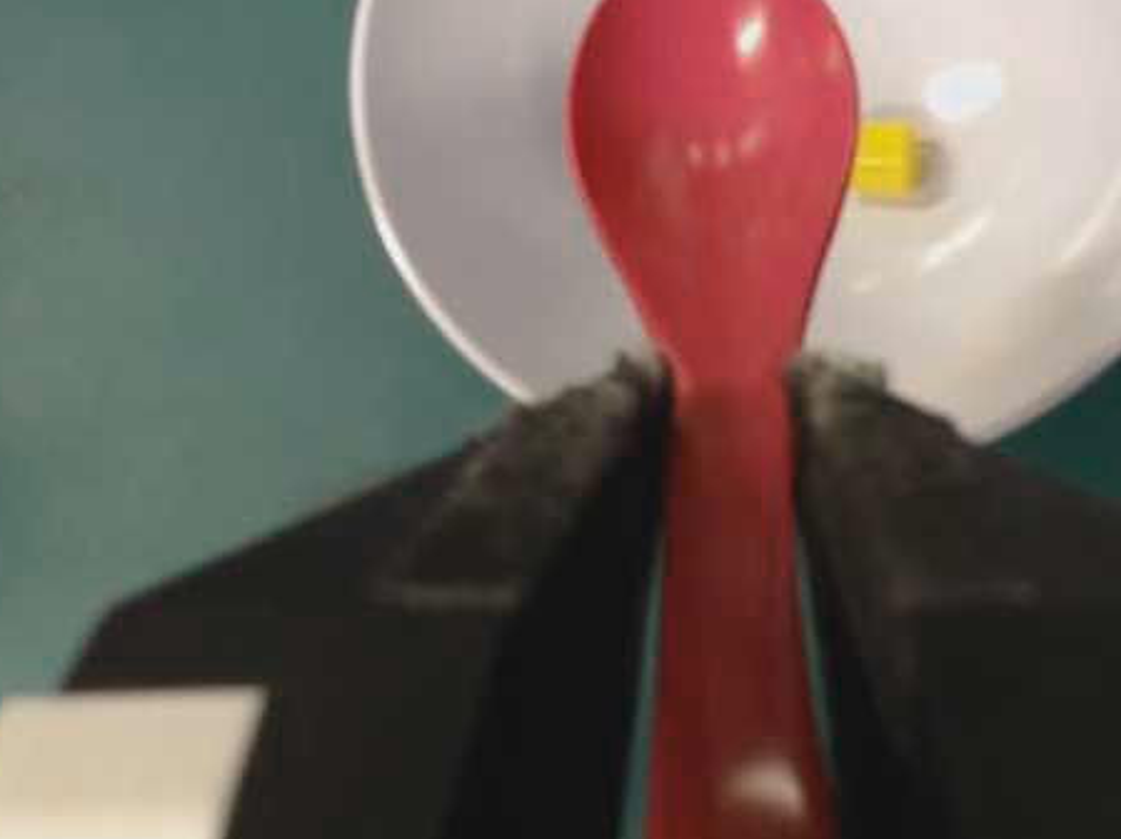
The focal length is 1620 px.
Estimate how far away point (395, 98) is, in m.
0.286
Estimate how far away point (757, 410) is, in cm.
16.3
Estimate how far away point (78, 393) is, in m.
0.330
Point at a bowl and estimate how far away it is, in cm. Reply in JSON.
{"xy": [1062, 1], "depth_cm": 31.8}
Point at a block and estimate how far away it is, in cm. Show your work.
Position in the image: (890, 161)
Opposite edges: (886, 121), (886, 198)
Size in pixels = 198 - 121 = 77 px
Real size ≈ 1.5 cm
Distance = focal length · real size / size in pixels = 1620 · 1.5 / 77 = 31.6 cm
